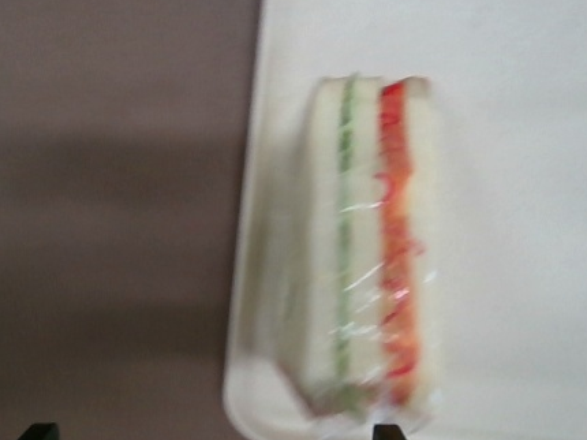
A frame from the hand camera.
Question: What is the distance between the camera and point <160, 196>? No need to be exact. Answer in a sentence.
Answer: The depth is 0.26 metres.

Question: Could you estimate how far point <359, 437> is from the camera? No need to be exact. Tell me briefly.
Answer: About 0.29 metres.

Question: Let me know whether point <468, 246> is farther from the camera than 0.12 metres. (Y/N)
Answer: Y.

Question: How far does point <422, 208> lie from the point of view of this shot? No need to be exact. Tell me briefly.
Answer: 0.20 metres or so.

